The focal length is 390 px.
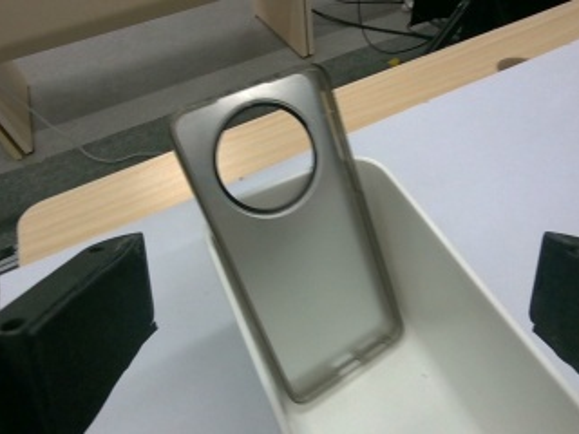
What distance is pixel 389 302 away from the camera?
231mm

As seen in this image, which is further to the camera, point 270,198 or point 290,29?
point 290,29

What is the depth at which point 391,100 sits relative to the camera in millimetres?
427

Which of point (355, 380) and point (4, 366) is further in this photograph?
point (355, 380)

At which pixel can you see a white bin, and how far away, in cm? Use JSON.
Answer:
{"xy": [453, 292], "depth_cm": 17.1}

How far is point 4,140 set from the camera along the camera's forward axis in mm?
1456

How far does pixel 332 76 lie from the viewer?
1.585 metres

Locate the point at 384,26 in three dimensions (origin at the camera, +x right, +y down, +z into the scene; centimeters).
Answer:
(44.2, -88.4, 179.2)

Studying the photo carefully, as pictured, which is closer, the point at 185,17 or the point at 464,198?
the point at 464,198

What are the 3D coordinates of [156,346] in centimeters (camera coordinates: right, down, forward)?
(-8.5, 8.4, 25.7)

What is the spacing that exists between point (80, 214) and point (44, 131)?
1504 mm

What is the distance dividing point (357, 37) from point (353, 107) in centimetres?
151.6

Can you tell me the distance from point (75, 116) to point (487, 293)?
1.831 m

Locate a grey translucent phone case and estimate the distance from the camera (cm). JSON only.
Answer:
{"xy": [288, 245], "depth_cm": 19.9}

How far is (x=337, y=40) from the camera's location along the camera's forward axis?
5.765 feet

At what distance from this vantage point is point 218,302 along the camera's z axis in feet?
0.895

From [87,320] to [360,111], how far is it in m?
0.392

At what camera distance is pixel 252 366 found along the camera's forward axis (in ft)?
0.788

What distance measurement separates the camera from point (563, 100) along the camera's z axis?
0.365m
